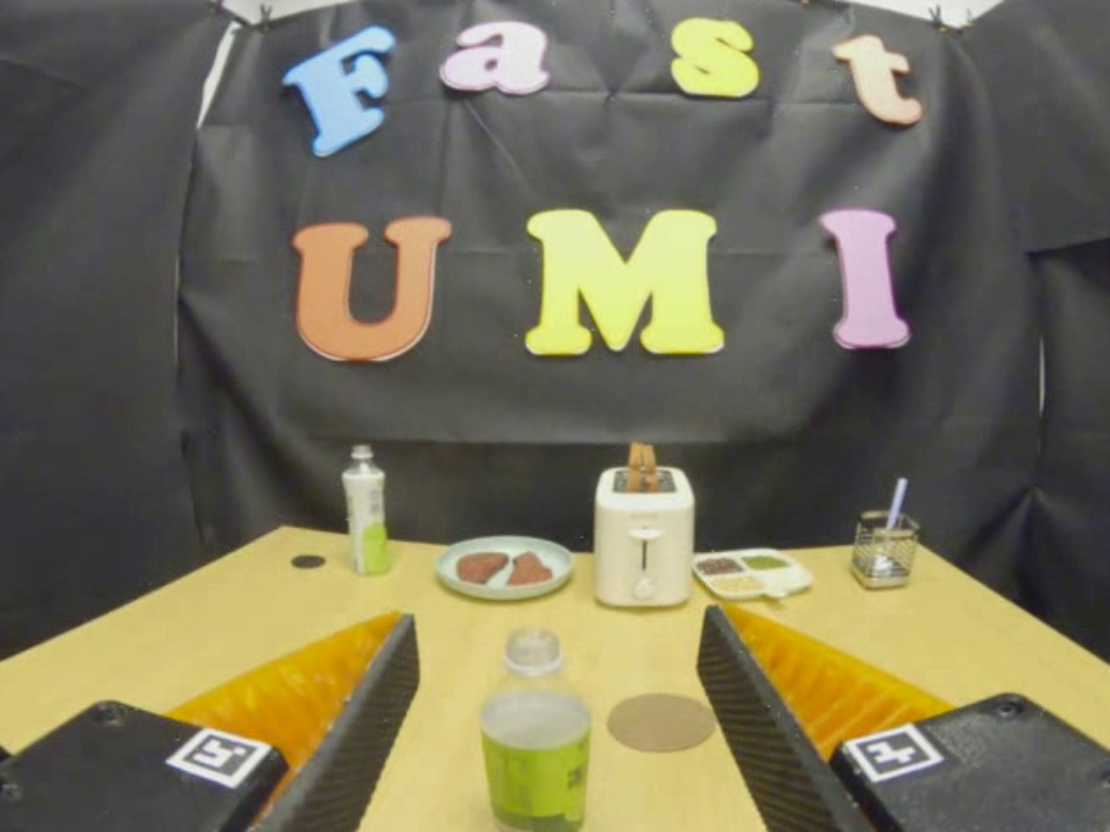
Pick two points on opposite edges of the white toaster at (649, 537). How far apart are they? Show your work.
Actual span ≈ 12.1 cm
Endpoints: (595, 537), (692, 537)
Span in the image = 692 - 595 = 97 px
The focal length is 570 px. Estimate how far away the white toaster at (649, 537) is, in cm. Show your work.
Distance from the camera = focal length · actual span / span in the image = 570 · 12.1 / 97 = 71.1 cm
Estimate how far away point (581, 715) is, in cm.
24.5
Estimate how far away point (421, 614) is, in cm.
62.9
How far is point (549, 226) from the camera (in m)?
0.991
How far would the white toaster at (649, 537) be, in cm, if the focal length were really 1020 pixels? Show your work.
Distance from the camera = focal length · actual span / span in the image = 1020 · 12.1 / 97 = 127.2 cm
